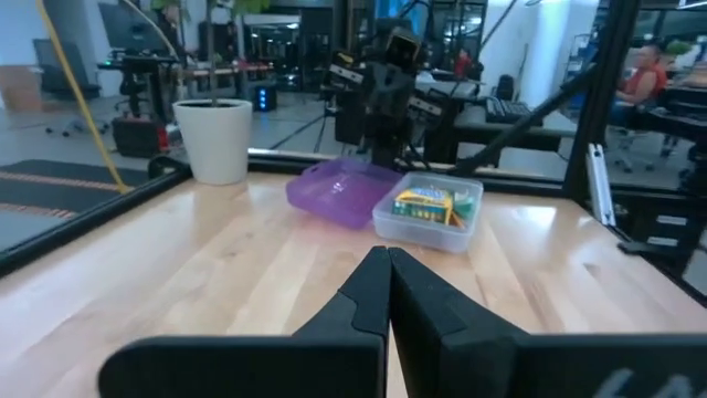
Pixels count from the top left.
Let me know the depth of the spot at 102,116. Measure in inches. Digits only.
164.3

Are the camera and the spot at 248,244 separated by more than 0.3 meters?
Yes

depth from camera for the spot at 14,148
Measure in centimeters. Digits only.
389.3

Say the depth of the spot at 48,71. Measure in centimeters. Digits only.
454.6

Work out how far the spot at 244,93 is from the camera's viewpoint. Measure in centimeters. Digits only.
488.7

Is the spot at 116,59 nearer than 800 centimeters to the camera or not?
Yes

